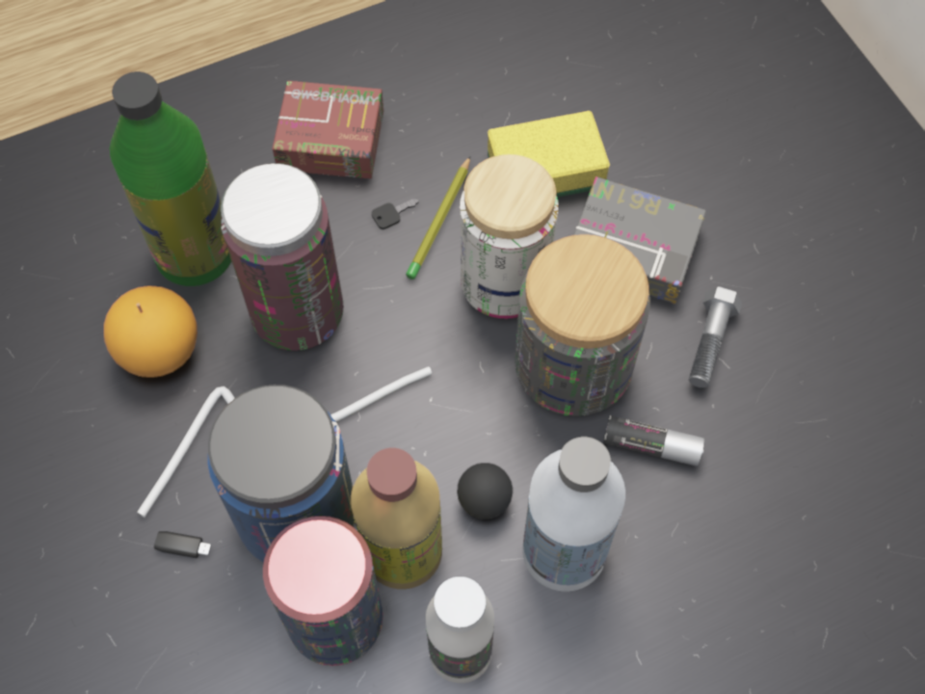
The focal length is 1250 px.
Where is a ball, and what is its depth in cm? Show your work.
Position in the image: (485, 491)
Edges: (484, 463), (484, 519)
Apparent span = 519 - 463 = 56 px
True span ~ 3.9 cm
Distance from the camera = focal length * true span / apparent span = 1250 * 3.9 / 56 = 87.1 cm
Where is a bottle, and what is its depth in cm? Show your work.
Position in the image: (572, 515)
Edges: (529, 499), (616, 528)
Apparent span = sqrt((616 - 529)**2 + (528 - 499)**2) = 92 px
True span ~ 5.6 cm
Distance from the camera = focal length * true span / apparent span = 1250 * 5.6 / 92 = 76.1 cm
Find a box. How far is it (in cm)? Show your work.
Position in the image: (646, 231)
Edges: (579, 220), (690, 257)
Apparent span = sqrt((690 - 579)**2 + (257 - 220)**2) = 117 px
True span ~ 9.0 cm
Distance from the camera = focal length * true span / apparent span = 1250 * 9.0 / 117 = 96.2 cm
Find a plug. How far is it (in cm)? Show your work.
Position in the image: (181, 545)
Edges: (155, 540), (209, 549)
Apparent span = sqrt((209 - 155)**2 + (549 - 540)**2) = 55 px
True span ~ 3.9 cm
Distance from the camera = focal length * true span / apparent span = 1250 * 3.9 / 55 = 88.6 cm
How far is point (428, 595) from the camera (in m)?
0.87
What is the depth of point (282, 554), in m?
0.76
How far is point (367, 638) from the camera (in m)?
0.82
